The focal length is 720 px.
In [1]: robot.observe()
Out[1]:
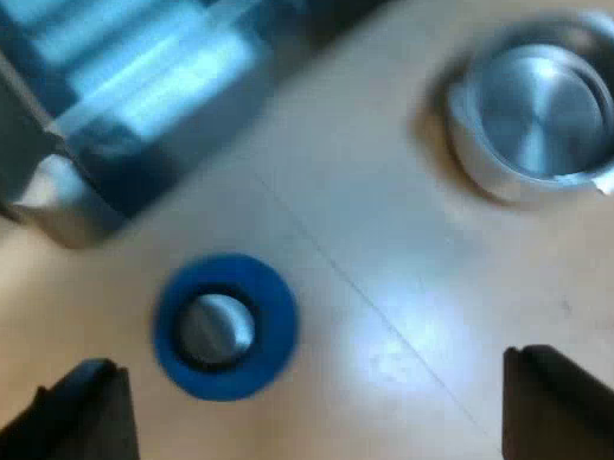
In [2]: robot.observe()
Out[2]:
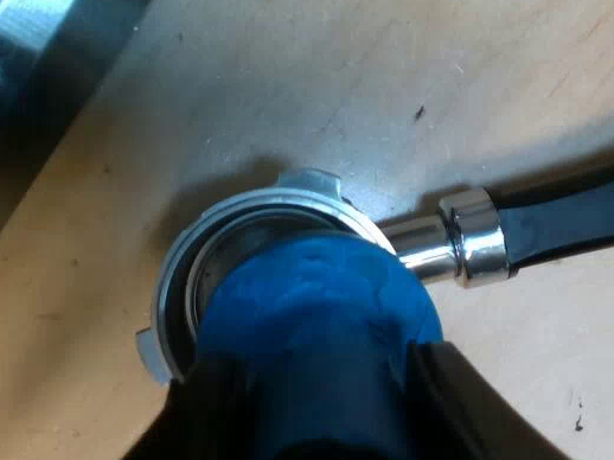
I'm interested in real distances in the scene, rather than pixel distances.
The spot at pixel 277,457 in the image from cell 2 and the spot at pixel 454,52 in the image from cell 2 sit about 15.0 cm from each other.
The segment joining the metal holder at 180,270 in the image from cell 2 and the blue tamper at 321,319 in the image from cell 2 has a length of 5.1 cm.
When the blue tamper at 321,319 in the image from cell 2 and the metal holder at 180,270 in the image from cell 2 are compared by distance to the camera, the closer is the blue tamper.
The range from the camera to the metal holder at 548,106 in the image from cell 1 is 25.3 cm.
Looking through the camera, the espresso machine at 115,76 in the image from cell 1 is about 21.2 cm away.
